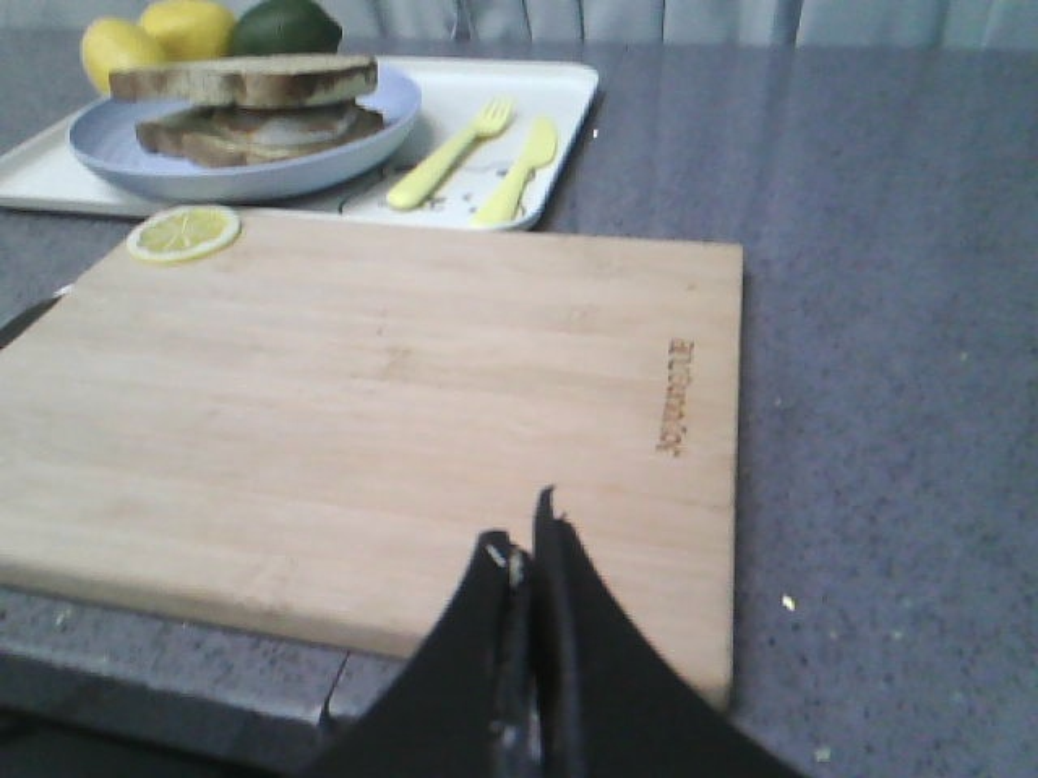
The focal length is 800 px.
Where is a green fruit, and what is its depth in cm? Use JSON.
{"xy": [276, 25], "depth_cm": 61.5}
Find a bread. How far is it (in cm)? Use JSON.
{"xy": [279, 80], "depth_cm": 45.8}
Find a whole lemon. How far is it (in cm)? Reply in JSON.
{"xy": [114, 44], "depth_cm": 59.5}
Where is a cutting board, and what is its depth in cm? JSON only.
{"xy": [271, 436], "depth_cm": 30.8}
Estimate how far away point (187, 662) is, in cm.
25.2
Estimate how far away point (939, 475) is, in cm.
29.7
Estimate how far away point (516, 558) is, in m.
0.10
